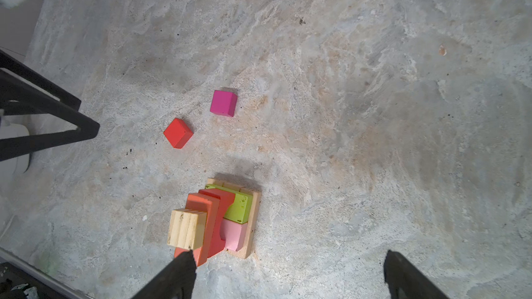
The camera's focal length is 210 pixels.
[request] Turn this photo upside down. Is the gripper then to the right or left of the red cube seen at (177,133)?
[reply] left
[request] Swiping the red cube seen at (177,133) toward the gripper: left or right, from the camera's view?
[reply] right
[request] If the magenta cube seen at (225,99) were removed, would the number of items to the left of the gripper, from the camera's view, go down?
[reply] yes
